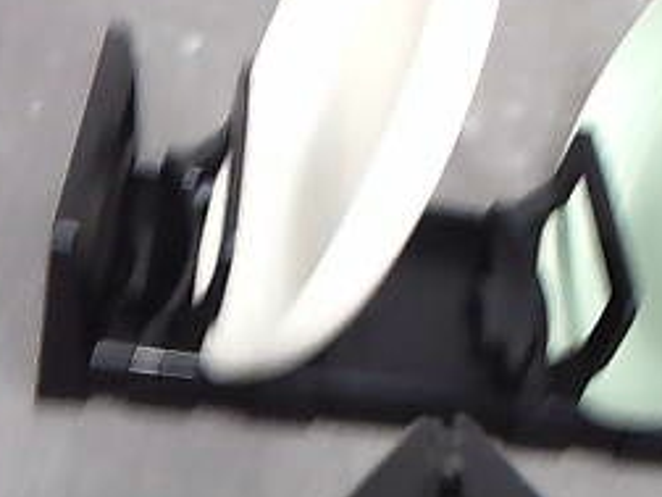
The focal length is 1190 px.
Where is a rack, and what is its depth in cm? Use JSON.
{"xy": [450, 335], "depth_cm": 48.1}
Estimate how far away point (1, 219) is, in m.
0.467
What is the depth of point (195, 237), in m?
0.442
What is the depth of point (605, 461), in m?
0.457
